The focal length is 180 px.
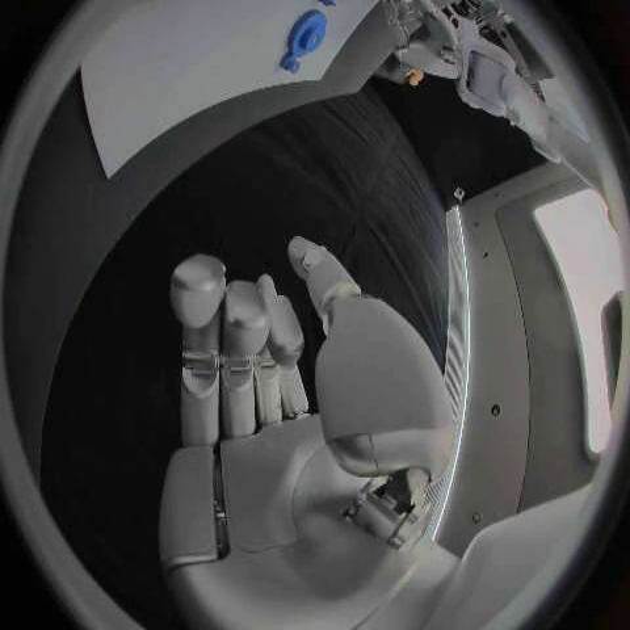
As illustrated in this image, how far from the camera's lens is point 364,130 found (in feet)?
3.833

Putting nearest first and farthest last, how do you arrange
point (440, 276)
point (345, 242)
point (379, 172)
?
point (345, 242) < point (379, 172) < point (440, 276)

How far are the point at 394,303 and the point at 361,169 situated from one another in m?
0.753

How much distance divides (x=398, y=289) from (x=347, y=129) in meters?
1.015

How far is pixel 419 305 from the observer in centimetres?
122.5

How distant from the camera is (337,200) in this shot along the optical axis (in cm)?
84.0

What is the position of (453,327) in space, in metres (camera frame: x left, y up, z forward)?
(-1.588, -0.116, 1.574)

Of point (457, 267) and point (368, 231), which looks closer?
point (368, 231)

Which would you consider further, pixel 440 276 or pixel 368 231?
pixel 440 276

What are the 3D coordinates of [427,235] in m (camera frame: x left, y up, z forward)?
(-1.246, 0.671, 1.565)

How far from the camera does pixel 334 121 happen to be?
0.944 m

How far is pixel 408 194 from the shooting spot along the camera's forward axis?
143.1cm

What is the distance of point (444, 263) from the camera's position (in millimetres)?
1824

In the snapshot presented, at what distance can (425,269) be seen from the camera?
1400 millimetres

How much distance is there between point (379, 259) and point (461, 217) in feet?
8.366

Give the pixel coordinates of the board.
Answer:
[198,66]

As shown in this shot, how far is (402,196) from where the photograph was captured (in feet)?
4.364

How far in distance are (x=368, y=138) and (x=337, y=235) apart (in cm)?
103.4
